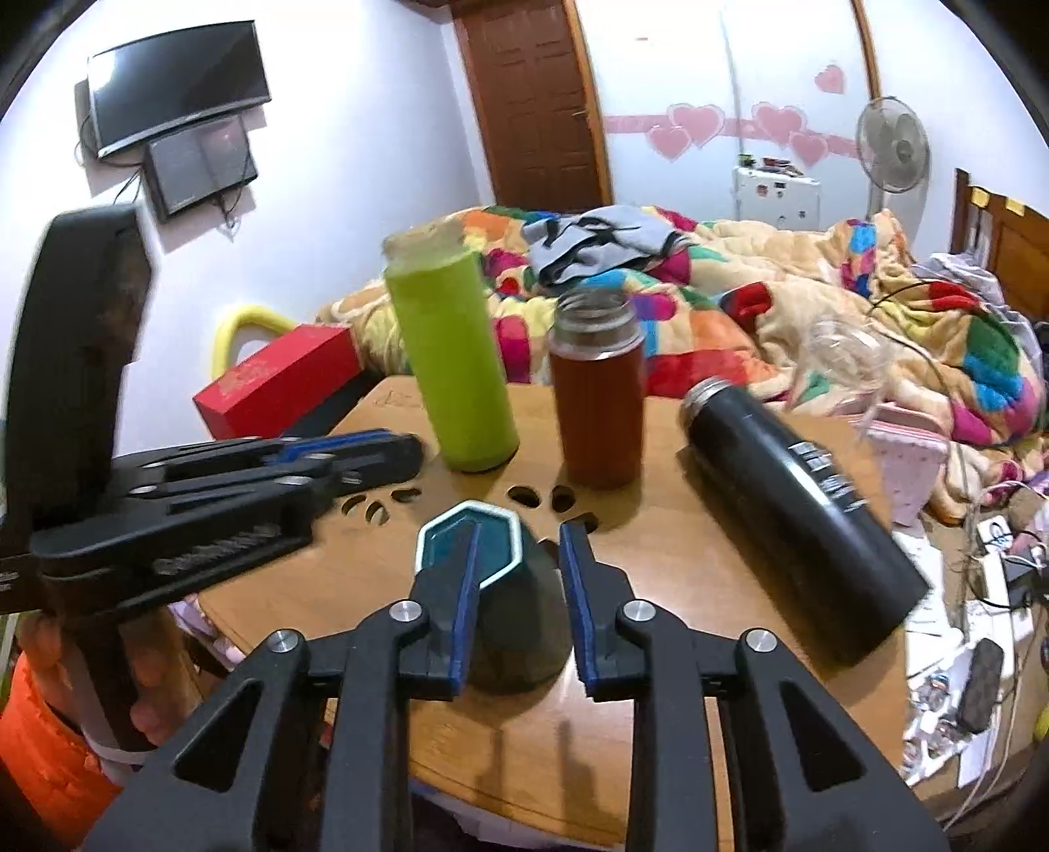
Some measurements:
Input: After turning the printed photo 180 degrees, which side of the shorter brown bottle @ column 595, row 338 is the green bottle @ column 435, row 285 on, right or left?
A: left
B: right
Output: B
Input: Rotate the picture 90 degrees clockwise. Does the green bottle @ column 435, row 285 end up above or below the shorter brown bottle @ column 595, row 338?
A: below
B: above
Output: B
